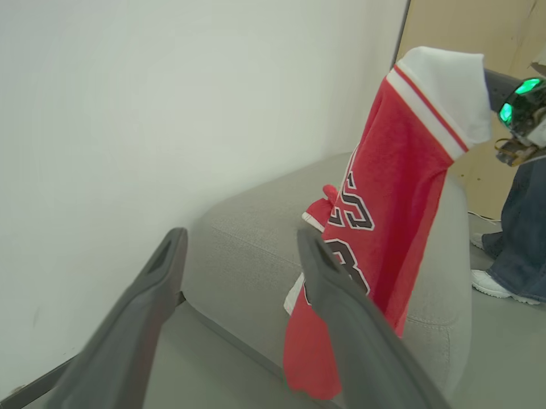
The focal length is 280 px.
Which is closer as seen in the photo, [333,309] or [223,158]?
[333,309]

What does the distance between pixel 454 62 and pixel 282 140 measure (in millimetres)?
730

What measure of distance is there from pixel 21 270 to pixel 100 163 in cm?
21.5

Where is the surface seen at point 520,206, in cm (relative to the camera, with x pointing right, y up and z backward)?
(81.0, -0.6, -95.2)

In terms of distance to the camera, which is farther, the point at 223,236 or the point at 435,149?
the point at 223,236

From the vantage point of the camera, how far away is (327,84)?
105.8 centimetres

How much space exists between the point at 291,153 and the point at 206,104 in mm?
464

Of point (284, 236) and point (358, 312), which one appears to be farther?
point (284, 236)

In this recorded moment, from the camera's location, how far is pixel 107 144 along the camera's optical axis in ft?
1.506

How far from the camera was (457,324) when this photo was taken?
0.424 m

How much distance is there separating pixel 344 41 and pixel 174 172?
33.56 inches

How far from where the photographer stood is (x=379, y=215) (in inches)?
10.91

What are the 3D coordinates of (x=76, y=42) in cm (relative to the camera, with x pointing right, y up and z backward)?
(-28.3, 23.5, -36.4)

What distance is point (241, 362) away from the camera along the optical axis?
0.660 meters

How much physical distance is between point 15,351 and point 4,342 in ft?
0.105

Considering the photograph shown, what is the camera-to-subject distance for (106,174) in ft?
1.563

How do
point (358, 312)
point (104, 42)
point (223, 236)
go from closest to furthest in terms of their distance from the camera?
1. point (358, 312)
2. point (104, 42)
3. point (223, 236)

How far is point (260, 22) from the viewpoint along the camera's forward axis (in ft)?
2.117

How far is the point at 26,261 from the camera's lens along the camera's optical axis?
1.354 feet

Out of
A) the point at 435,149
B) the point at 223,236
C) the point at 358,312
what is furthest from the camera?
the point at 223,236

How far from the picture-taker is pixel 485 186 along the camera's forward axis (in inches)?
64.32

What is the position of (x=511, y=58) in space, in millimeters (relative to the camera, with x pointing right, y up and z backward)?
(1162, 712, -1373)

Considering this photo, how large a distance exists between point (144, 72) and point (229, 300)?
455mm
